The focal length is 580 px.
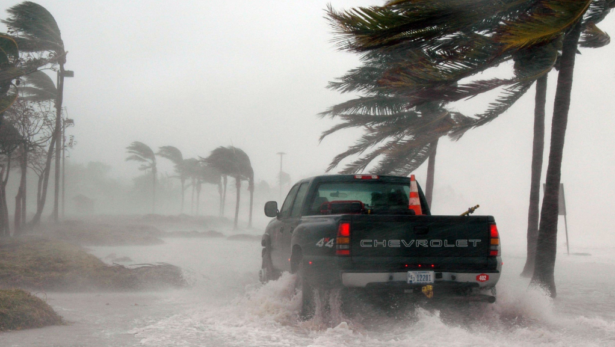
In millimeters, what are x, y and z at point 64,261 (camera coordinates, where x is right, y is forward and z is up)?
(-5341, 12543, -1933)

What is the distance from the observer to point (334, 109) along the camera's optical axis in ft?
65.9

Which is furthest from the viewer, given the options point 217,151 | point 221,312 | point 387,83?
point 217,151

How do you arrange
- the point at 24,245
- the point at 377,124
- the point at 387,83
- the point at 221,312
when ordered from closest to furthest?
the point at 221,312, the point at 387,83, the point at 24,245, the point at 377,124

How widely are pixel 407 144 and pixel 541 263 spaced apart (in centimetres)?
484

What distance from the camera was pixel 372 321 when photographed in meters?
6.62

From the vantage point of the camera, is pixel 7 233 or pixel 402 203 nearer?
pixel 402 203

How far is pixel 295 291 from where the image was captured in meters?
7.13

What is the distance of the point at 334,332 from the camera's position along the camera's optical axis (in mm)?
6239

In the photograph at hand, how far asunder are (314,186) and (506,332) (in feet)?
10.0

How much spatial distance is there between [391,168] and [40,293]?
34.3 feet

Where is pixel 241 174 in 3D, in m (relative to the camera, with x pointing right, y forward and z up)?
(-5.35, 46.22, -0.05)

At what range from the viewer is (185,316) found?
25.2 feet

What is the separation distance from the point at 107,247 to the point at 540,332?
18572mm

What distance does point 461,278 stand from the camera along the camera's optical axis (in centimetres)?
625

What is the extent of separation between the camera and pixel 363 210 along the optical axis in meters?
7.43

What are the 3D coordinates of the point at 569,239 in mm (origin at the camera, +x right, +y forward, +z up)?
(17445, 38448, -4412)

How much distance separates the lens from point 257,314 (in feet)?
23.9

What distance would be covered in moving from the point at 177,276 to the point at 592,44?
10435mm

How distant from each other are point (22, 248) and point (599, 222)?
4956 cm

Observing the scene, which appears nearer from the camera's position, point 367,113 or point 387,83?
point 387,83

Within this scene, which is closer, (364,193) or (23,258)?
(364,193)

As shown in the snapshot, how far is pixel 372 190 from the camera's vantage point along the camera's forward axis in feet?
26.7
